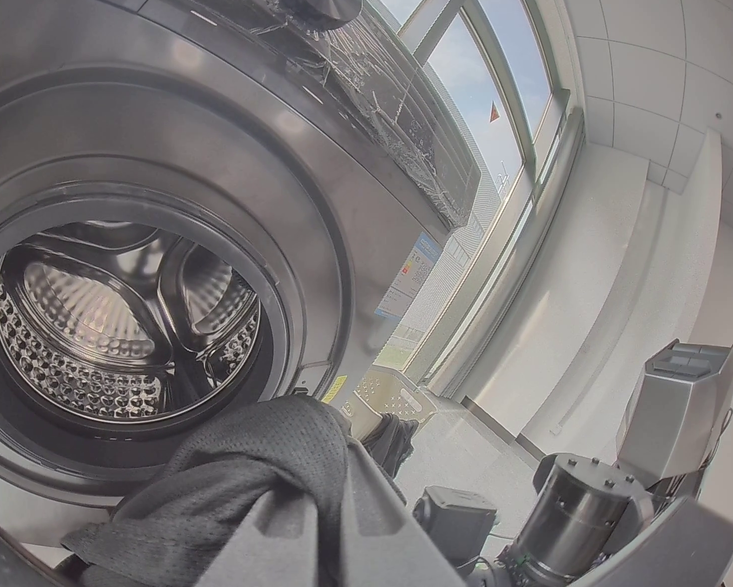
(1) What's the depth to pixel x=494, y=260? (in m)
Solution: ~1.895 meters
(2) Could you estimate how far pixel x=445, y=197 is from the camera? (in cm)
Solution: ~28.7 centimeters
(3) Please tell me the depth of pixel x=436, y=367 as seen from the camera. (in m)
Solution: ~2.032 meters
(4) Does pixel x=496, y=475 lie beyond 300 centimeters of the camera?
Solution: No
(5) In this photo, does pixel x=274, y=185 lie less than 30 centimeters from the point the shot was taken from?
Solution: Yes
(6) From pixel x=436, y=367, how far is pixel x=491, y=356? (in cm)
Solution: ~62.9 centimeters
